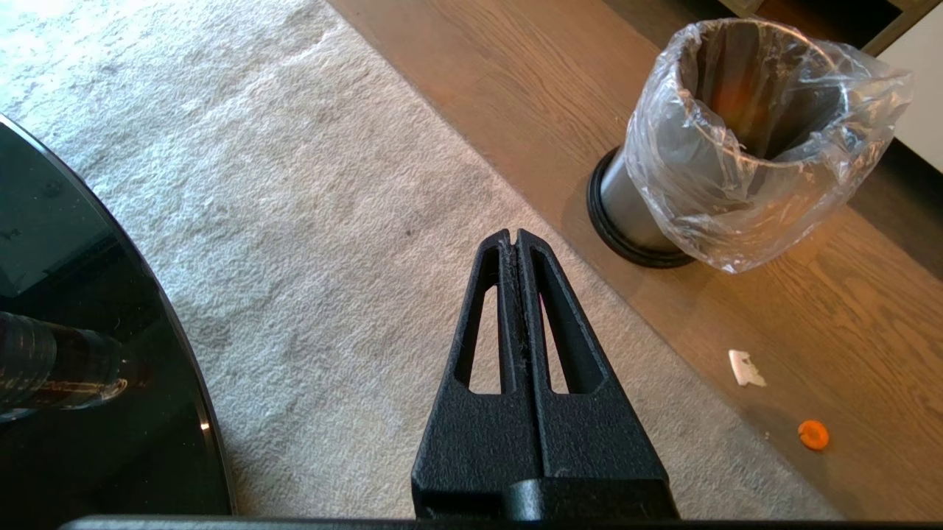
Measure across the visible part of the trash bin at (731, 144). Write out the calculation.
True span ~ 23.4 cm
Edge pixels: (642, 95), (840, 205)
Apparent span = sqrt((840 - 642)**2 + (205 - 95)**2) = 227 px
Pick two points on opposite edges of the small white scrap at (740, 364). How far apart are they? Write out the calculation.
True span ~ 5.9 cm
Edge pixels: (731, 350), (752, 383)
Apparent span = sqrt((752 - 731)**2 + (383 - 350)**2) = 39 px
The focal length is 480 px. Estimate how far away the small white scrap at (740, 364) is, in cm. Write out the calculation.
Depth = focal length * true span / apparent span = 480 * 5.9 / 39 = 72.6 cm
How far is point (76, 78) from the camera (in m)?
0.870
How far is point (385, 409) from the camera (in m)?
0.707
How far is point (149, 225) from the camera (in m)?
0.783
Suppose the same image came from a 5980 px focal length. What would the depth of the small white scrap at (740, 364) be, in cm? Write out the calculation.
Depth = focal length * true span / apparent span = 5980 * 5.9 / 39 = 904.7 cm
